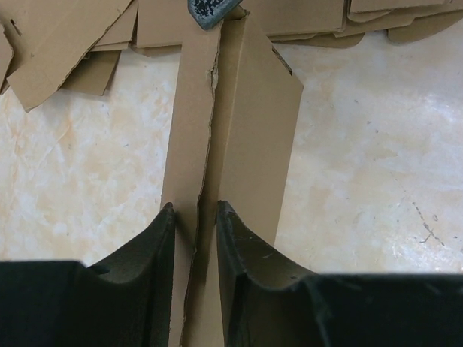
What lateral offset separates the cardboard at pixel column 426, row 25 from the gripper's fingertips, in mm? 152 right
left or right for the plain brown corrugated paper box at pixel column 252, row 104 right
